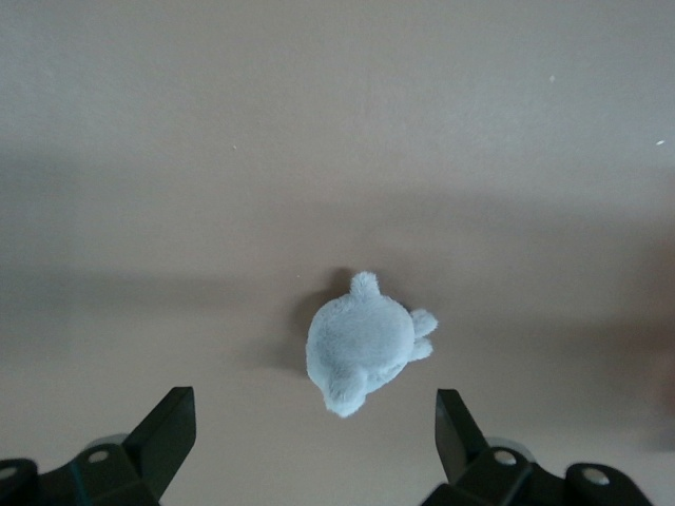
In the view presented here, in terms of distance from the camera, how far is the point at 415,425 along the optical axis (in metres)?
0.408

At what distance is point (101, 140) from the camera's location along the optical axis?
0.944 ft

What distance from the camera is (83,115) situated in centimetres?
28.1

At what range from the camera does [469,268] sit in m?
0.374

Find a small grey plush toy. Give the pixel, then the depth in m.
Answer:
(361, 343), 0.298 m

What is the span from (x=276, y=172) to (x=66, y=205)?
0.153 metres

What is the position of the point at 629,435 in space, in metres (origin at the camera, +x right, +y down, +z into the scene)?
(0.338, 0.209, 0.475)

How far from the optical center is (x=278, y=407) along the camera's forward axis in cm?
37.2

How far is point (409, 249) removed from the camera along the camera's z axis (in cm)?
35.7

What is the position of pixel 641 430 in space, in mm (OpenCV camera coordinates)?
(354, 204, 477)

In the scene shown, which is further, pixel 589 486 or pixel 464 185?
pixel 464 185

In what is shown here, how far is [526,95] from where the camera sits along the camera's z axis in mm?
341

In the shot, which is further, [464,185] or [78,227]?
[464,185]

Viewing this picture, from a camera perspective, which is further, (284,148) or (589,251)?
(589,251)

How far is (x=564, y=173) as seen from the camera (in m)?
0.367

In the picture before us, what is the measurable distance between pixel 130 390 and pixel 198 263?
4.96 inches

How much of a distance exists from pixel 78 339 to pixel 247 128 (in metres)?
0.213

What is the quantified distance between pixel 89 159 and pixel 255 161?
0.384ft
